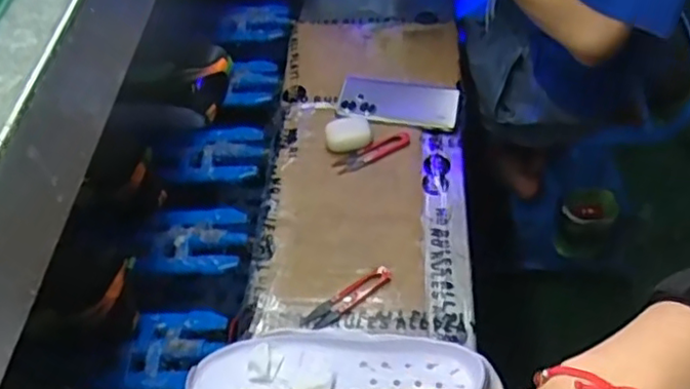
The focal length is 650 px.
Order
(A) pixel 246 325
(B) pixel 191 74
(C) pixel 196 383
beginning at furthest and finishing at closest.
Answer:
(B) pixel 191 74 > (A) pixel 246 325 > (C) pixel 196 383

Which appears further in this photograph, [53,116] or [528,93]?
[528,93]

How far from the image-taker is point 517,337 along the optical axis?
4.917 ft

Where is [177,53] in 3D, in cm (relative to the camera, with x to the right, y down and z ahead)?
(-22.5, -19.0, 89.1)

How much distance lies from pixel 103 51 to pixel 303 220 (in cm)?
36.2

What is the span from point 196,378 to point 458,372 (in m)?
0.224

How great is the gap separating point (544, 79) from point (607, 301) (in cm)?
67.7

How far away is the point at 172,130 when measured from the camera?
86.8 centimetres

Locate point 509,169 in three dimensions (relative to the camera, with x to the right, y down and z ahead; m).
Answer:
(0.316, -0.047, 1.232)

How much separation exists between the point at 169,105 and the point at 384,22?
0.344 m

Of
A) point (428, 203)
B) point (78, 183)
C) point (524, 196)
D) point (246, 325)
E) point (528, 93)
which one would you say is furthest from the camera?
point (524, 196)

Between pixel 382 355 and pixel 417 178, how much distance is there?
258 mm

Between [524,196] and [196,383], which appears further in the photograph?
[524,196]

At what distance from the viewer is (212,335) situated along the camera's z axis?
712mm

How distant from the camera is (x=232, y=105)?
94.3cm

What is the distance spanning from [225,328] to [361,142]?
0.276 metres

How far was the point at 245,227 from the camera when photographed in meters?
0.793

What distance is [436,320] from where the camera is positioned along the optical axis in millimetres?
663

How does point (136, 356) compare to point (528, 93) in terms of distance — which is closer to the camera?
point (136, 356)

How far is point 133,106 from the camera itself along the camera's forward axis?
82.9 cm

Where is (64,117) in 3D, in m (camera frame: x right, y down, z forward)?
(-0.162, -0.044, 0.385)

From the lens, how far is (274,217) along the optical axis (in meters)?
0.756

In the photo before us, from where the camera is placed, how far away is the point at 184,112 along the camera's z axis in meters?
0.883
